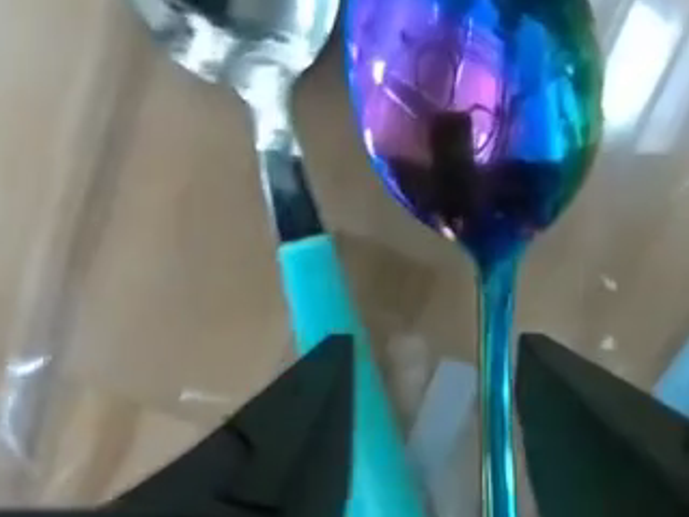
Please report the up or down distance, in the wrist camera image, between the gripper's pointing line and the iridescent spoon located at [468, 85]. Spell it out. Four centimetres up.
